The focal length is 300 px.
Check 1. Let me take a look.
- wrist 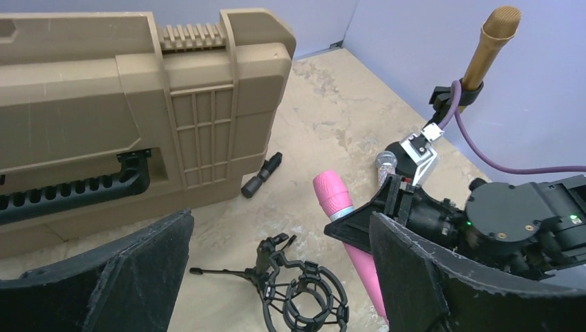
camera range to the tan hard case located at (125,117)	240 mm
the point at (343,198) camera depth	404 mm
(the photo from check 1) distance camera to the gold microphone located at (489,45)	476 mm
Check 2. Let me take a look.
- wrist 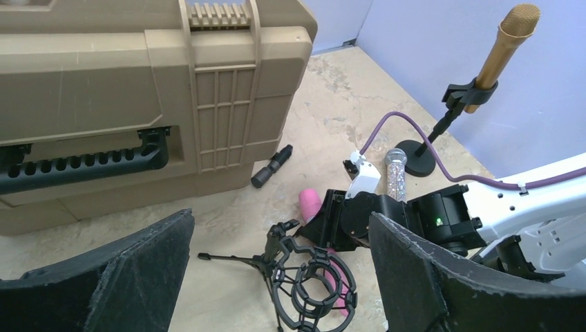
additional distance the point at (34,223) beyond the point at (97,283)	389 mm
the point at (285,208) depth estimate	608 mm
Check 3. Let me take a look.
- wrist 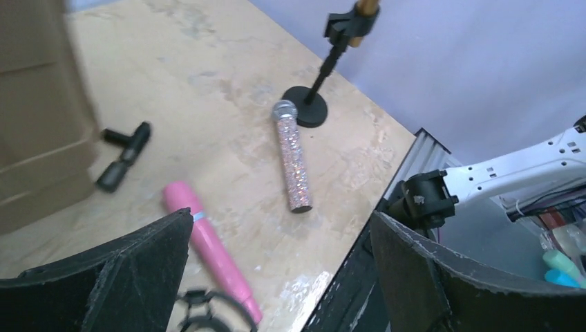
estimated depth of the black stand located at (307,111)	651 mm
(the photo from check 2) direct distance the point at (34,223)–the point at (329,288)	469 mm
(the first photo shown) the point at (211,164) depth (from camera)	353 mm
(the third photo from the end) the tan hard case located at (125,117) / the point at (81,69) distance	45 mm
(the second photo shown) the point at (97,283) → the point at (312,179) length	595 mm
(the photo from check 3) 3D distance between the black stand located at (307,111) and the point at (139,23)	405 mm
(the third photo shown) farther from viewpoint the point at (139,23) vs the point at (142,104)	the point at (139,23)
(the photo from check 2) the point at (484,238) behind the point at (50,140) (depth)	90 mm
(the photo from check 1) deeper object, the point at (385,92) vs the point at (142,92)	the point at (385,92)
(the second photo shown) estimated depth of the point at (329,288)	343 mm
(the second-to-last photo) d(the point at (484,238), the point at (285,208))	359 mm
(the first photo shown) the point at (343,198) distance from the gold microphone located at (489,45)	353 mm
